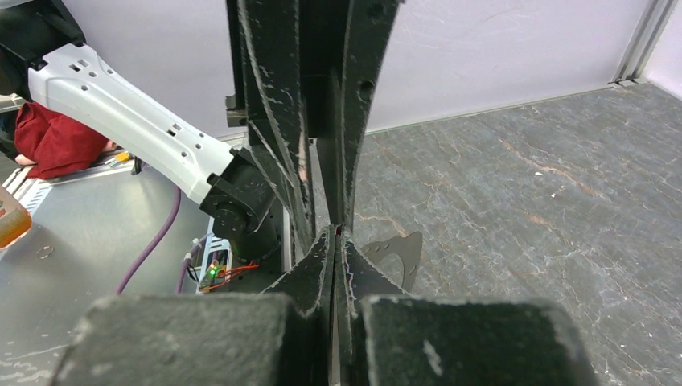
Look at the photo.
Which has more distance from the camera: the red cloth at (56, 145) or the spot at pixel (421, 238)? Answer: The red cloth at (56, 145)
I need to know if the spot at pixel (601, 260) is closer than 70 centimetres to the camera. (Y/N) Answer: Y
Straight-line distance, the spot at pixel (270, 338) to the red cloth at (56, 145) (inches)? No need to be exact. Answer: 34 inches
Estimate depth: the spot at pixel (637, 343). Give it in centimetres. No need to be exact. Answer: 34 centimetres
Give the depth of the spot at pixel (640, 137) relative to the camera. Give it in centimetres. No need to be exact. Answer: 55 centimetres
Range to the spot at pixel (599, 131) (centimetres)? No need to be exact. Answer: 58 centimetres
